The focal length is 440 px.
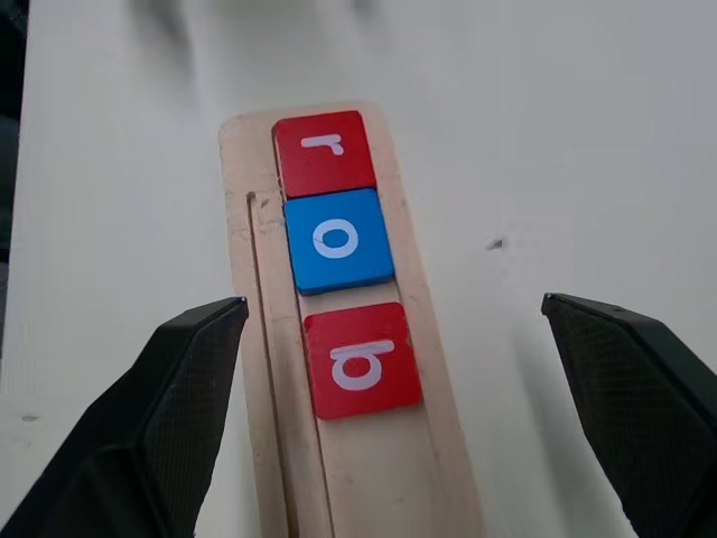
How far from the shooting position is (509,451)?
129 mm

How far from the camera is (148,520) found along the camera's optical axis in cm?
6.1

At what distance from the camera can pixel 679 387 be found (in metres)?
0.06

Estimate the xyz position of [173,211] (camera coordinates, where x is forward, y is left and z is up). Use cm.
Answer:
(14.6, 6.0, 1.9)

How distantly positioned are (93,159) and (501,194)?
0.14m

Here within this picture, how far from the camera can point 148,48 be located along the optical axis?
0.543 ft

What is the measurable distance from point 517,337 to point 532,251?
30mm

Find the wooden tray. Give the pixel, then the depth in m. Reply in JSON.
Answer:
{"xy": [436, 481], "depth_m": 0.121}

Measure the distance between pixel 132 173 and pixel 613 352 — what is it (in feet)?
0.49

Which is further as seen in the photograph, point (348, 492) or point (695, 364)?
point (348, 492)

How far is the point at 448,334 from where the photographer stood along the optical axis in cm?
13.9

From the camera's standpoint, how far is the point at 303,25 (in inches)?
6.77

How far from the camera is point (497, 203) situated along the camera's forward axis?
153 mm

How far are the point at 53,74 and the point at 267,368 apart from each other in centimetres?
13.6

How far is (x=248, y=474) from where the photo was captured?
12.4 centimetres

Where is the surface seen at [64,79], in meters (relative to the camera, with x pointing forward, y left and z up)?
(0.160, 0.106, 0.070)

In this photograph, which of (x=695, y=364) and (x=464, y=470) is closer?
(x=695, y=364)

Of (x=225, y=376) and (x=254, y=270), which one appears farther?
(x=254, y=270)
